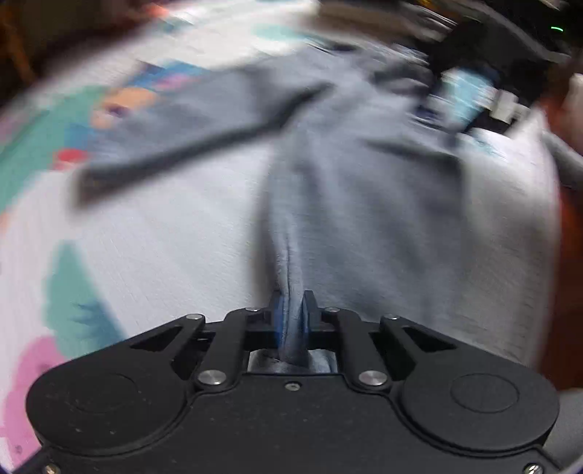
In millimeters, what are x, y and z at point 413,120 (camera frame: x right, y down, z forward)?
(136, -132, 269)

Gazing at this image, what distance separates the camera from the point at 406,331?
0.085 metres

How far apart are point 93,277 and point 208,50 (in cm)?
45.9

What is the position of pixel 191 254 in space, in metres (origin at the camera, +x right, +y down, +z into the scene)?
(-0.074, 0.013, 0.186)

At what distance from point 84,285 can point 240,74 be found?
30.5 cm

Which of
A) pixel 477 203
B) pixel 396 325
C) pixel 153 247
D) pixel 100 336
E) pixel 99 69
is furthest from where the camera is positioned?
pixel 99 69

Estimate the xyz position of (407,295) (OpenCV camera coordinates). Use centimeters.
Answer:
(7.6, 4.0, 16.8)

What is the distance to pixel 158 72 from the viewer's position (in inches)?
14.35

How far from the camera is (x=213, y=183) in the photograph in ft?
0.731

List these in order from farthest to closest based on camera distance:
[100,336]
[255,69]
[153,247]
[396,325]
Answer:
[255,69] → [153,247] → [100,336] → [396,325]

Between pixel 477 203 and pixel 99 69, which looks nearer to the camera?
pixel 477 203

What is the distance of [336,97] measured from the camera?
0.270 m

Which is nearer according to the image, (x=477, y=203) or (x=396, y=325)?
(x=396, y=325)

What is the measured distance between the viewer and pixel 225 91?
0.284 m

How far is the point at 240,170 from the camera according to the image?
0.233 m

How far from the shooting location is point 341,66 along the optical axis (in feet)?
1.053

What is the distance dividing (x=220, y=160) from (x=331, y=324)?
0.630ft

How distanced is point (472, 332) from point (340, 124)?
22.4cm

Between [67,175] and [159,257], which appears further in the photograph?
[67,175]

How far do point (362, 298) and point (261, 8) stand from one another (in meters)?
0.965

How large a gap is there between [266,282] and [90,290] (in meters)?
0.141

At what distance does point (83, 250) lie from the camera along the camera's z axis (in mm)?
183

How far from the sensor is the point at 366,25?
553mm
